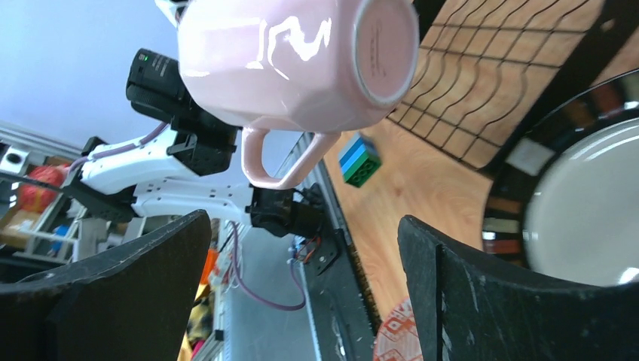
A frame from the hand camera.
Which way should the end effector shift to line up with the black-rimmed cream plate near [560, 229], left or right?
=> Confirmed: right.
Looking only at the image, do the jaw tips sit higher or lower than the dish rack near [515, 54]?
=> The jaw tips are lower in the image.
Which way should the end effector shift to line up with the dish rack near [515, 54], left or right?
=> Confirmed: right.
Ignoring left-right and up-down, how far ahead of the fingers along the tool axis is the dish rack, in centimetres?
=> It's 28.5 cm.
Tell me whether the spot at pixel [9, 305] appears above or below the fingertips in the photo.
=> In the photo, the spot at pixel [9, 305] is below the fingertips.
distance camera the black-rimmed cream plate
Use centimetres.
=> Approximately 24.9 cm.
